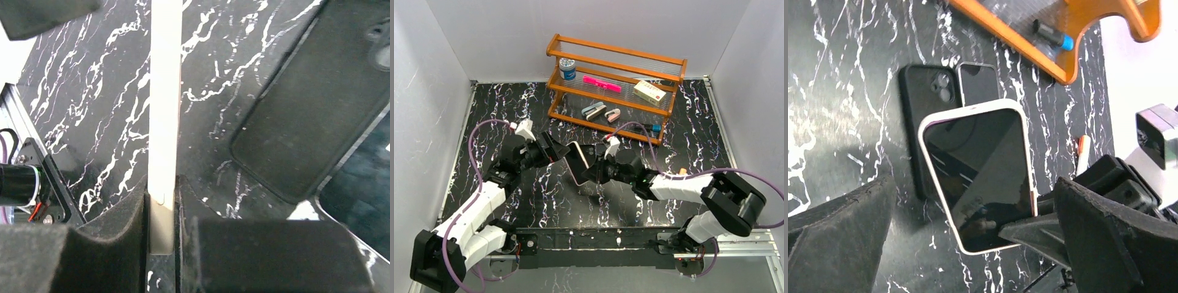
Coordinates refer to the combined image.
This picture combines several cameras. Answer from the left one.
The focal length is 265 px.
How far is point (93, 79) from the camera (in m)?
0.377
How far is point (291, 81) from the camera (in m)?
0.202
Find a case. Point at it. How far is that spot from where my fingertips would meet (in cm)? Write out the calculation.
Where the fingertips would meet: at (163, 180), depth ≈ 14.9 cm
Case: at (309, 104), depth ≈ 19.1 cm
Ahead = object depth - fingertip depth = 19.1 - 14.9 = 4.2 cm
Right of the fingertips ≈ 10.3 cm
Down from the fingertips ≈ -5.0 cm
Distance = √(ahead² + right² + down²) = √(4.2² + 10.3² + (-5.0)²) = 12.2 cm
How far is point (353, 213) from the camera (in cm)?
16.2
